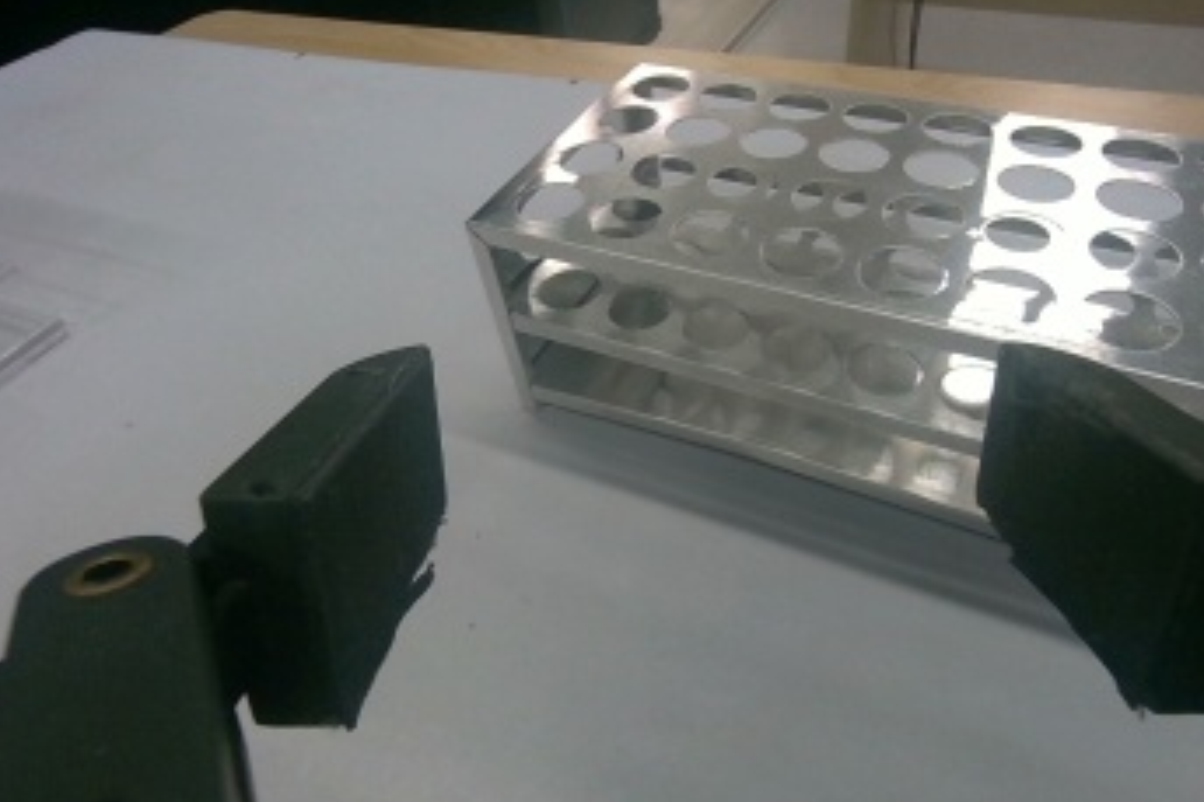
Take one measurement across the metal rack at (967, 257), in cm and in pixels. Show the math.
Actual size ~ 11.3 cm
Edge pixels: (915, 506), (971, 110)
Size in pixels = sqrt((971 - 915)**2 + (506 - 110)**2) = 400 px
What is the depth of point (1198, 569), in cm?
7.0
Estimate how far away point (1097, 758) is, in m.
0.17
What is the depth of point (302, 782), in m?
0.17
